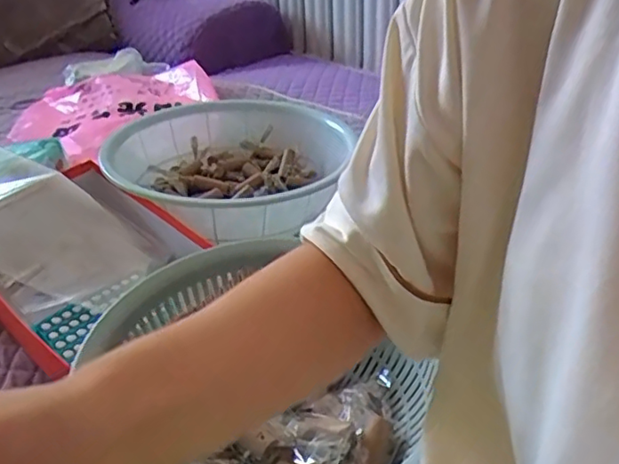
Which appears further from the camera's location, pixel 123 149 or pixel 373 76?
pixel 373 76

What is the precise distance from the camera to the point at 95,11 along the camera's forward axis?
160.9 centimetres

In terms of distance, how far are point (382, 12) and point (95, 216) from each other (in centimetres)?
86.0

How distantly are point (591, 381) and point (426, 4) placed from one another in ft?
0.568

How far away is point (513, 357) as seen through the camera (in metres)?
0.275

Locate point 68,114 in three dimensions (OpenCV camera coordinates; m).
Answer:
(-0.452, -0.221, 1.122)

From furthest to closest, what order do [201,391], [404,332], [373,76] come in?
[373,76] > [404,332] > [201,391]

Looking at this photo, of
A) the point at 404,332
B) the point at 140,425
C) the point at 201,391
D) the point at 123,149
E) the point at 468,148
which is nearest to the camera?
the point at 140,425

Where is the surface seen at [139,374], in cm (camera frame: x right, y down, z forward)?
(-6.2, 5.2, 22.1)

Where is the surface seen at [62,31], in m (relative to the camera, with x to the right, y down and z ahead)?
(-0.648, -0.527, 1.571)

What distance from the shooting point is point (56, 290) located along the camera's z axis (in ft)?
2.316

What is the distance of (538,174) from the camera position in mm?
249

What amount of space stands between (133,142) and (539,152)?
0.660m

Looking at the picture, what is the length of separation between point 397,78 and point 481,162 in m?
0.062

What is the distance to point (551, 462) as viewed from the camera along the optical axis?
24.0 centimetres

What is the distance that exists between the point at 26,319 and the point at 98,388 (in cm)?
49.6

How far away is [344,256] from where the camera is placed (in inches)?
13.38

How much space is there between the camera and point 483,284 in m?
0.306

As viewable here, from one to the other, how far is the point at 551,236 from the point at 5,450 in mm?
203

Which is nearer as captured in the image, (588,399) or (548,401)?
(588,399)

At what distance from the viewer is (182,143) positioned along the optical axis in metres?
0.891

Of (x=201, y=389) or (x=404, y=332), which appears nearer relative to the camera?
(x=201, y=389)

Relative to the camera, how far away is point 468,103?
0.865 ft
